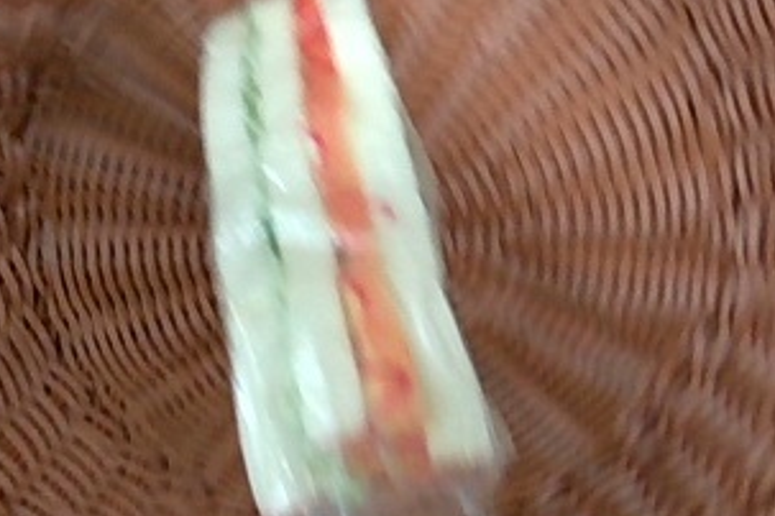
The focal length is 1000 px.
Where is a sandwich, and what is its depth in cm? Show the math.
Location: (336, 279)
Edge pixels: (218, 300), (436, 235)
Size in the image = √((436 - 218)² + (300 - 235)²) = 227 px
Physical size ≈ 5.1 cm
Depth = focal length × physical size / size in the image = 1000 × 5.1 / 227 = 22.5 cm
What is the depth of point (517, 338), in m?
0.312
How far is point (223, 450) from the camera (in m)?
0.325
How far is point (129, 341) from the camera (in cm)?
31.7
